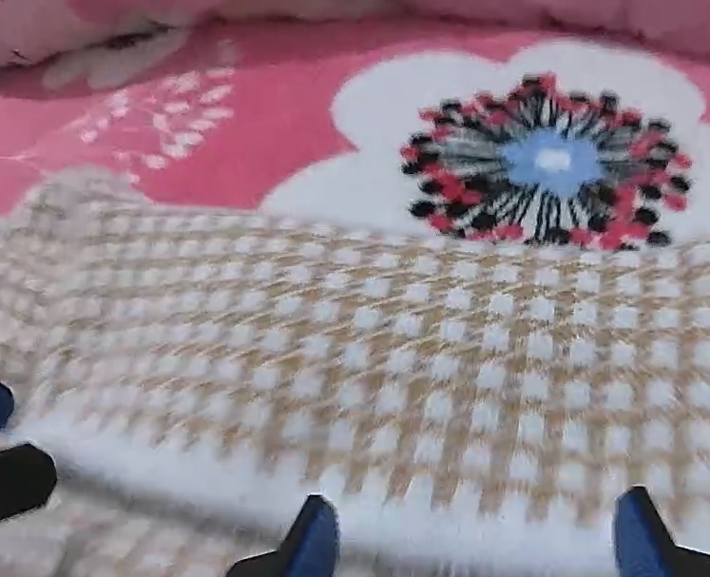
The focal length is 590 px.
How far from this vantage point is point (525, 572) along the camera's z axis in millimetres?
124

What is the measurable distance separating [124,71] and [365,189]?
30.0 cm

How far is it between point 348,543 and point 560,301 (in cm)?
8.8

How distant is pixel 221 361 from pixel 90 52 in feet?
1.532

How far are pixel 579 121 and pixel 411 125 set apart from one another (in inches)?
3.27

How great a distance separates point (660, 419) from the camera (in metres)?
0.132

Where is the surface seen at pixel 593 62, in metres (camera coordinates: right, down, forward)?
(0.128, -0.132, 0.296)

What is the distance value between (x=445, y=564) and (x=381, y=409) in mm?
43

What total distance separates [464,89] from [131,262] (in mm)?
193

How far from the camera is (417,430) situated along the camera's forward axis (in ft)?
0.476

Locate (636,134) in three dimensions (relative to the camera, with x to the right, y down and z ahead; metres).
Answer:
(0.130, -0.078, 0.251)

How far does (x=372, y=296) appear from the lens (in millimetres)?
173

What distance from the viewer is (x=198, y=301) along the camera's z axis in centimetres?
18.8

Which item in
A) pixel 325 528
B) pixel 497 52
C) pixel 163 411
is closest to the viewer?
pixel 325 528

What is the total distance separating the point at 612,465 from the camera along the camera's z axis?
13.0cm

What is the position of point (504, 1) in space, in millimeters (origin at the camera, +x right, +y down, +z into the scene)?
(84, -181, 326)

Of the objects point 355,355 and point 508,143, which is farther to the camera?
point 508,143

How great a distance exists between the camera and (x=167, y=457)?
0.155 meters

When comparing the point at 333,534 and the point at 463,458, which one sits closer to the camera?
the point at 333,534

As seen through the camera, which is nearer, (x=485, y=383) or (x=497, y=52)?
(x=485, y=383)

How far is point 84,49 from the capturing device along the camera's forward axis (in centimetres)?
49.9

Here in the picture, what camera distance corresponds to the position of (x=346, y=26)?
0.383m

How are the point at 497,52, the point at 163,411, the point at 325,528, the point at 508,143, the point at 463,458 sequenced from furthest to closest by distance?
1. the point at 497,52
2. the point at 508,143
3. the point at 163,411
4. the point at 463,458
5. the point at 325,528
